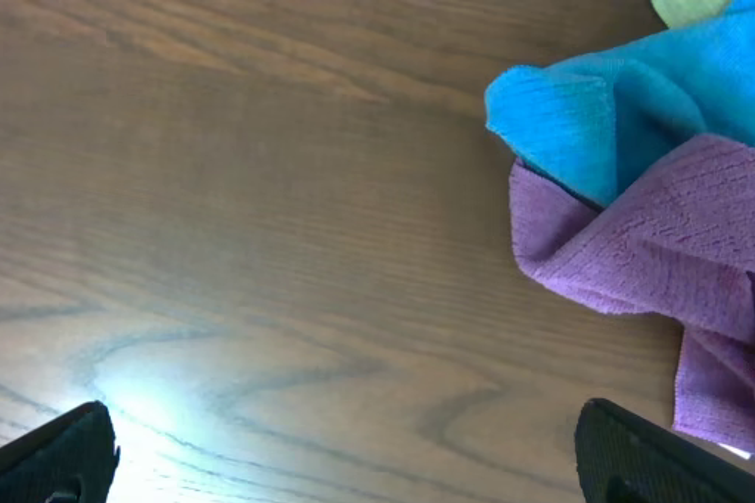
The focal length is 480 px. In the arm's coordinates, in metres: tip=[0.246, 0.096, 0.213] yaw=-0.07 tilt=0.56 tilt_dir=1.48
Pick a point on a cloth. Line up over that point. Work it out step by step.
Cloth: at (589, 115)
Where the gripper would land: (335, 361)
Offset right in the picture ≈ 0.148 m
Offset up in the picture ≈ 0.147 m
Picture right, in the arm's axes = (cos(yaw), sin(yaw)) = (cos(-0.07), sin(-0.07)) = (0.998, -0.070)
Picture up, in the arm's axes = (-sin(yaw), cos(yaw)) = (0.070, 0.998)
Move = offset right × picture right + offset up × picture up = 0.148 × (0.998, -0.070) + 0.147 × (0.070, 0.998) = (0.158, 0.136) m
New position = tip + move = (0.246, 0.096) + (0.158, 0.136) = (0.404, 0.232) m
Length of the move = √(0.158² + 0.136²) = 0.208 m
Lined up before the move (within 0.02 m)? 0.208 ≥ 0.02, so no
